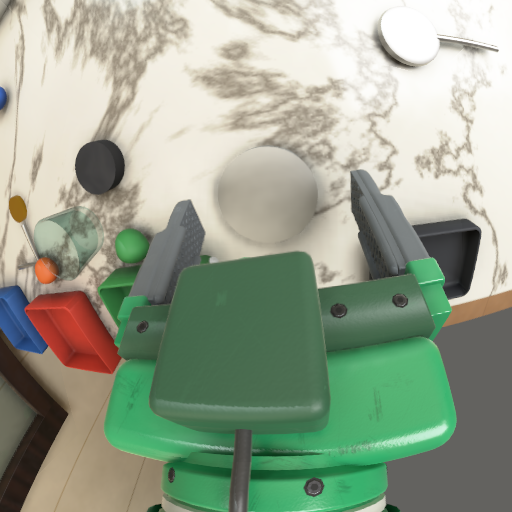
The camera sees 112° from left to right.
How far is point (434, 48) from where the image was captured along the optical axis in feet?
0.360

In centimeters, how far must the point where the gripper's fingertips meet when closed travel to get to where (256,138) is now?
5.2

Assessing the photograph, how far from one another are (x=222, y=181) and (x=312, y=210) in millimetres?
66

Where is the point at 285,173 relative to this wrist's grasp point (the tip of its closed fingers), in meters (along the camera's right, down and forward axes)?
(0.010, -0.023, 0.015)

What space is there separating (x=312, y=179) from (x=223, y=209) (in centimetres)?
6.6

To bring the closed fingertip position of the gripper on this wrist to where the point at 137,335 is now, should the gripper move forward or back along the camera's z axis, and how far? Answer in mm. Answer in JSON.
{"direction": "back", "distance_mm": 78}

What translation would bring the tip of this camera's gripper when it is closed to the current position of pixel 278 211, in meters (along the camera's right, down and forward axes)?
(0.006, 0.001, 0.028)

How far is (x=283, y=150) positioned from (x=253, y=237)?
6.7 cm

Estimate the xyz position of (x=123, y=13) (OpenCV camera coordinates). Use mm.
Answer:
(-103, -188, 122)

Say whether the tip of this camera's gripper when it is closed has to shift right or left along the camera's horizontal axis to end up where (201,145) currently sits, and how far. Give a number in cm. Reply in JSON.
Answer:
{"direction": "left", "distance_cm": 4.9}

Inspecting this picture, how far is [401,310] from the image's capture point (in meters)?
0.062

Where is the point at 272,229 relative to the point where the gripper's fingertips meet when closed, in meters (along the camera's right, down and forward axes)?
(0.002, 0.013, 0.035)

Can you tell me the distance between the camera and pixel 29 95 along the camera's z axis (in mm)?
153

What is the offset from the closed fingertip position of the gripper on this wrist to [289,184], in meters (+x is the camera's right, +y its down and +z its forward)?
(0.013, -0.016, 0.018)

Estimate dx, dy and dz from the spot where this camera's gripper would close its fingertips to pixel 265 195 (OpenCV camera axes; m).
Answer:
(-0.003, -0.010, 0.023)

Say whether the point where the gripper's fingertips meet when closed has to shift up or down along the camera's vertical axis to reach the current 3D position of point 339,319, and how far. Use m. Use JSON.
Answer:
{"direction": "down", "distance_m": 0.049}

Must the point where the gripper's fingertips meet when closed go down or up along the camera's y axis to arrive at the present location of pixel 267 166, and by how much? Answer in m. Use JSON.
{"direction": "up", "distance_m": 0.028}

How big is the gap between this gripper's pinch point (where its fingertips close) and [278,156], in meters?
0.035

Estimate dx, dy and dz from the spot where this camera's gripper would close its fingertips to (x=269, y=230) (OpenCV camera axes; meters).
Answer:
(0.000, 0.013, 0.035)

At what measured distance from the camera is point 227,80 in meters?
0.150
